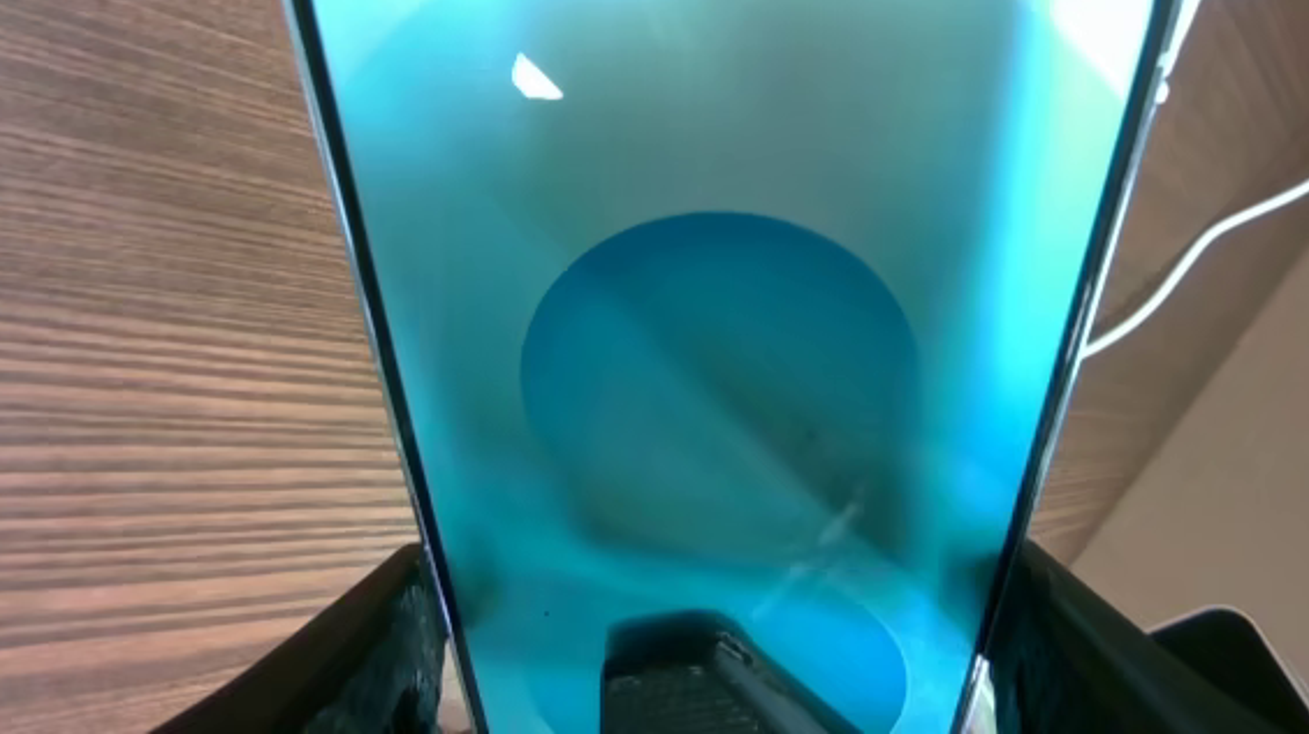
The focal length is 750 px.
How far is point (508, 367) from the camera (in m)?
0.077
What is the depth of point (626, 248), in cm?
7.2
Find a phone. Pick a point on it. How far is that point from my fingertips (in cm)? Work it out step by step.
Where the fingertips would meet: pixel (709, 584), depth ≈ 9.5 cm
Phone: pixel (733, 135), depth ≈ 6.7 cm
Ahead = object depth - fingertip depth = 6.7 - 9.5 = -2.8 cm
Right of the fingertips ≈ 0.2 cm
Down from the fingertips ≈ -5.0 cm
Straight-line distance = √(ahead² + right² + down²) = √((-2.8)² + 0.2² + (-5.0)²) = 5.7 cm
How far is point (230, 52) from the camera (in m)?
0.178
